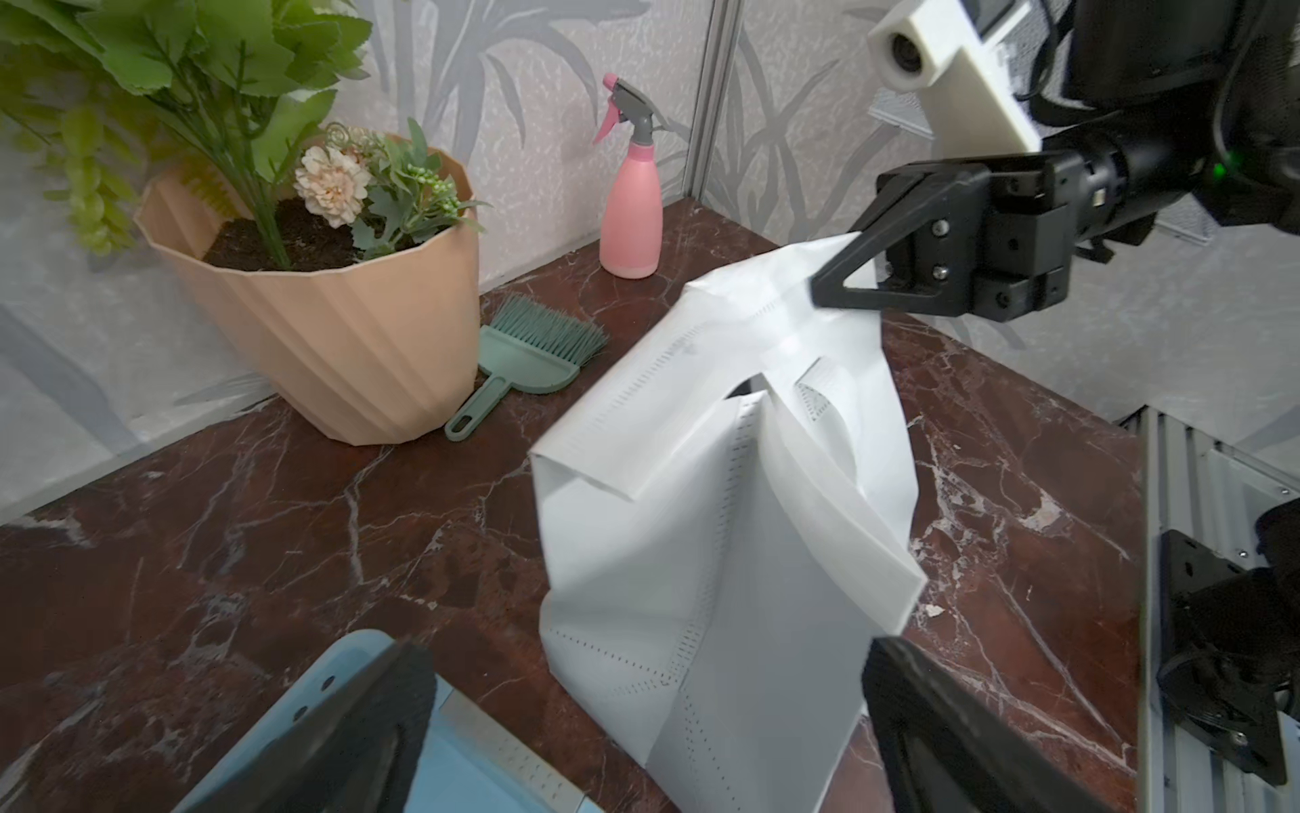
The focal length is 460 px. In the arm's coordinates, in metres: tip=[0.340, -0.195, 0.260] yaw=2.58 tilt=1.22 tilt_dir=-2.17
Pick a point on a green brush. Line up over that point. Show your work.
Green brush: at (535, 345)
Where the gripper would land: (599, 790)
Offset right in the image ≈ -0.097 m
Offset up in the image ≈ 0.357 m
Image right, in the arm's axes = (cos(yaw), sin(yaw)) = (cos(2.58), sin(2.58)) = (-0.846, 0.533)
Image up, in the arm's axes = (-sin(yaw), cos(yaw)) = (-0.533, -0.846)
Move = offset right × image right + offset up × image up = -0.097 × (-0.846, 0.533) + 0.357 × (-0.533, -0.846) = (-0.108, -0.354) m
Target = tip + move = (0.340, -0.195) + (-0.108, -0.354) = (0.232, -0.549) m
Distance to move = √((-0.108)² + (-0.354)²) = 0.370 m
Already lined up (within 0.02 m)? 0.370 ≥ 0.02, so no
